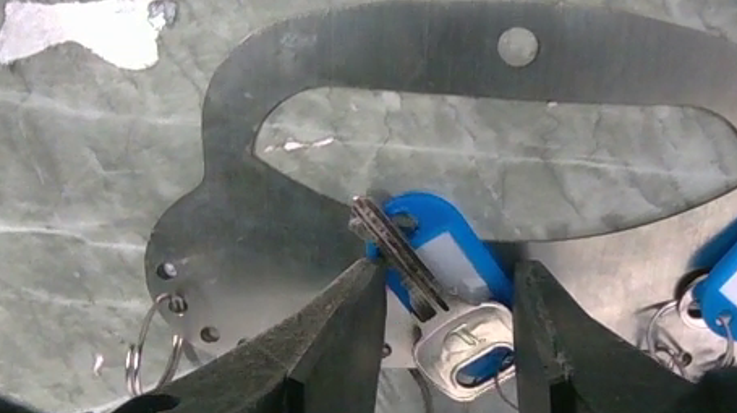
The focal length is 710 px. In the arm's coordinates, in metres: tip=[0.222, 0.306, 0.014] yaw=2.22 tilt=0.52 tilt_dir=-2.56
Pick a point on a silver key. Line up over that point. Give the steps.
Silver key: at (465, 345)
Spot straight below the gripper: (448, 267)
Offset right in the image ≈ 0.004 m
Offset up in the image ≈ -0.019 m
Image right, in the arm's axes = (cos(yaw), sin(yaw)) = (cos(2.22), sin(2.22)) = (-0.605, 0.797)
Image up, in the arm's axes = (-sin(yaw), cos(yaw)) = (-0.797, -0.605)
Move = offset right × image right + offset up × image up = 0.004 × (-0.605, 0.797) + (-0.019) × (-0.797, -0.605) = (0.013, 0.015) m
New position = tip + move = (0.222, 0.306) + (0.013, 0.015) = (0.235, 0.321) m
Distance to move = √(0.013² + 0.015²) = 0.01985 m
Lined up already (within 0.02 m)? 0.01985 < 0.02, so yes
